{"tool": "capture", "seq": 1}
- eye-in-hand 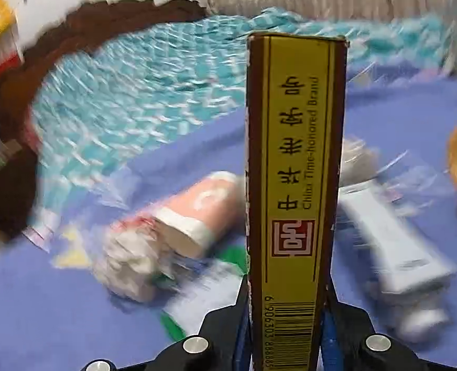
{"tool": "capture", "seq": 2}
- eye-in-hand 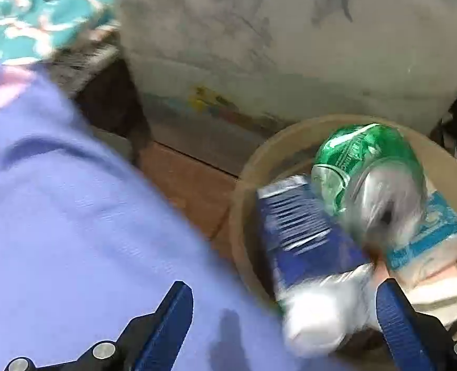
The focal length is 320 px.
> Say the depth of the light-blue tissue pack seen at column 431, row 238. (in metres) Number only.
0.182
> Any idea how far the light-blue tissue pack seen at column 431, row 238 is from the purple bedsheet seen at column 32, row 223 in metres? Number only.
0.267
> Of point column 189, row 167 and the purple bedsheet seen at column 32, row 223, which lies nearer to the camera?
purple bedsheet seen at column 32, row 223
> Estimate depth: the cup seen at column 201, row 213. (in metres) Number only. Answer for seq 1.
0.281
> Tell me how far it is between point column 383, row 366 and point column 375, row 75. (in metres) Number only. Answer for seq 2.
0.218
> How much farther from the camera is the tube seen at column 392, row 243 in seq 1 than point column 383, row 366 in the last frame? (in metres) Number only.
0.026
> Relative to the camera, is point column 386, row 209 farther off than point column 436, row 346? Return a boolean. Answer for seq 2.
true
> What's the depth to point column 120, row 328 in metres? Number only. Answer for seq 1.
0.242
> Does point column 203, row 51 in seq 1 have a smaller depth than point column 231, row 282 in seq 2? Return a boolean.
false
